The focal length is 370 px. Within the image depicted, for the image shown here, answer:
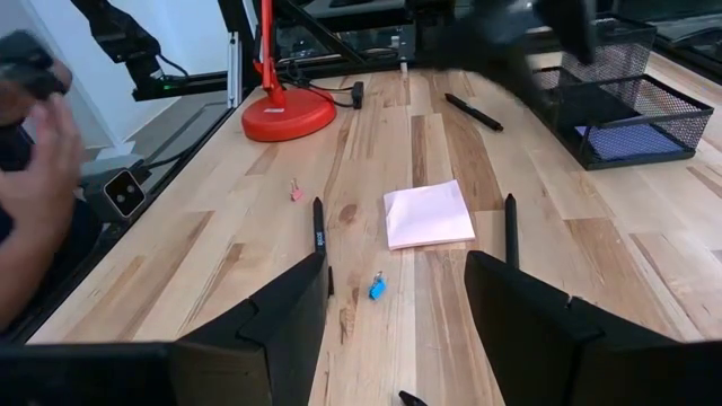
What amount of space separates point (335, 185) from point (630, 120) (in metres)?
0.310

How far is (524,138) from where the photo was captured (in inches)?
17.73

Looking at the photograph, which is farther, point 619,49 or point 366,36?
point 366,36

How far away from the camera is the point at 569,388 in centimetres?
6.2

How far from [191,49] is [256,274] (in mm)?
3291

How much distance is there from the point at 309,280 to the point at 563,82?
1.528ft

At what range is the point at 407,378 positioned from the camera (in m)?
0.234

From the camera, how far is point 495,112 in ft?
1.691

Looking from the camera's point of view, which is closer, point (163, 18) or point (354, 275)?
point (354, 275)

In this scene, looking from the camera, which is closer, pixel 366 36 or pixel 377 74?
pixel 377 74

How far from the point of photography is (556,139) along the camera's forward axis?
1.434 feet

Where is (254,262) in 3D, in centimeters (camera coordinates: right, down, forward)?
(-10.8, 5.5, 33.8)

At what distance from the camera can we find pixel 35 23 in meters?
2.109

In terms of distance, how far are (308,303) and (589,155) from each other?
392 millimetres

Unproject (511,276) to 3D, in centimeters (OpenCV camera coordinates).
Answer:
(3.3, 1.7, 8.6)

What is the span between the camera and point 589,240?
1.000 feet

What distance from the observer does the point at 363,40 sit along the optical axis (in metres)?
0.884
